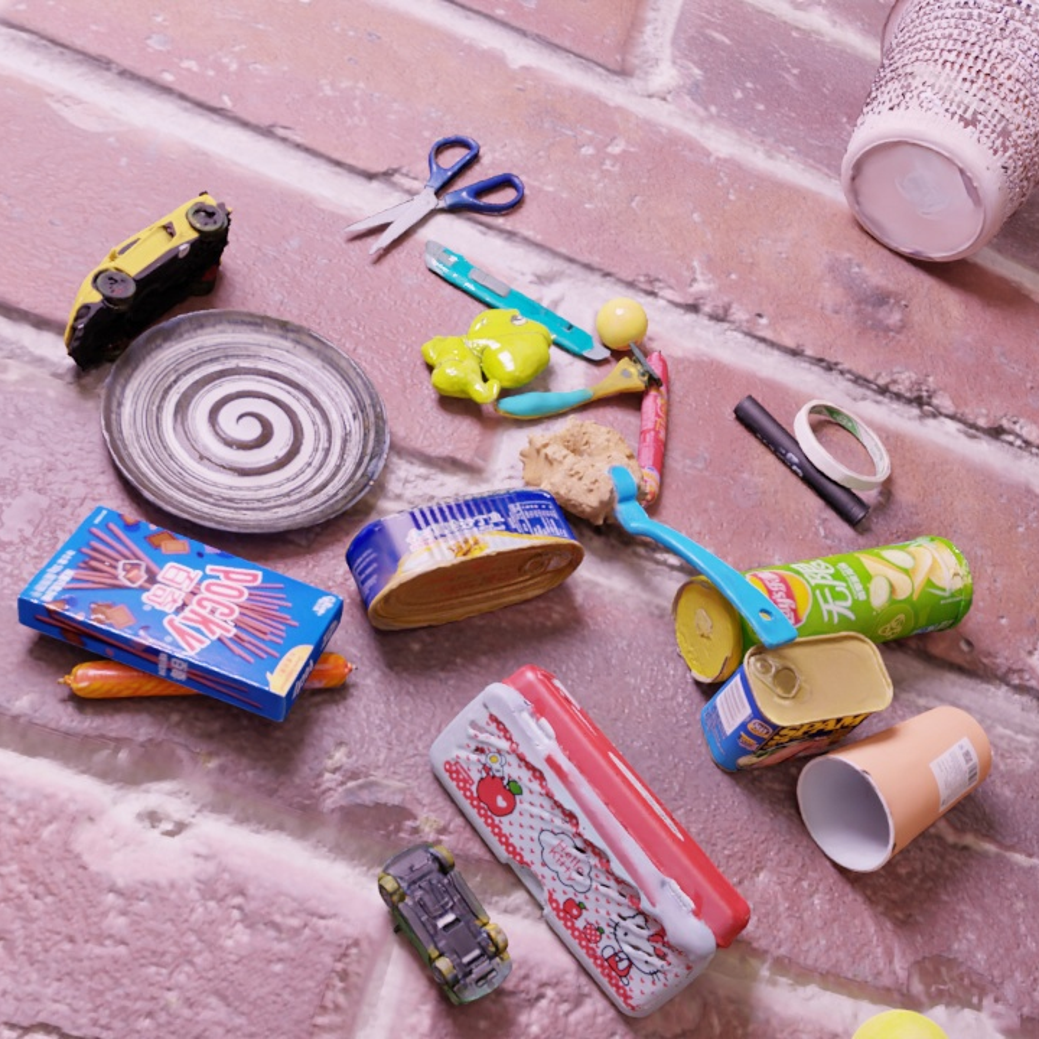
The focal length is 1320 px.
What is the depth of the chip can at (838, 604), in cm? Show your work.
Edge pixels: (674, 632), (972, 581)
Physical size across the line of sight ≈ 21.1 cm
Size in pixels = √((972 - 674)² + (632 - 581)²) = 302 px
Depth = focal length × physical size / size in pixels = 1320 × 21.1 / 302 = 92.2 cm
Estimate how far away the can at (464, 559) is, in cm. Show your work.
Edge pixels: (356, 586), (570, 525)
Physical size across the line of sight ≈ 14.1 cm
Size in pixels = √((570 - 356)² + (586 - 525)²) = 223 px
Depth = focal length × physical size / size in pixels = 1320 × 14.1 / 223 = 83.5 cm
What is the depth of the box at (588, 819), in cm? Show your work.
Edge pixels: (468, 703), (697, 976)
Physical size across the line of sight ≈ 20.8 cm
Size in pixels = √((697 - 468)² + (976 - 703)²) = 356 px
Depth = focal length × physical size / size in pixels = 1320 × 20.8 / 356 = 77.1 cm
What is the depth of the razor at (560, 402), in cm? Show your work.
Edge pixels: (500, 414), (646, 358)
Physical size across the line of sight ≈ 11.5 cm
Size in pixels = √((646 - 500)² + (414 - 358)²) = 156 px
Depth = focal length × physical size / size in pixels = 1320 × 11.5 / 156 = 97.3 cm
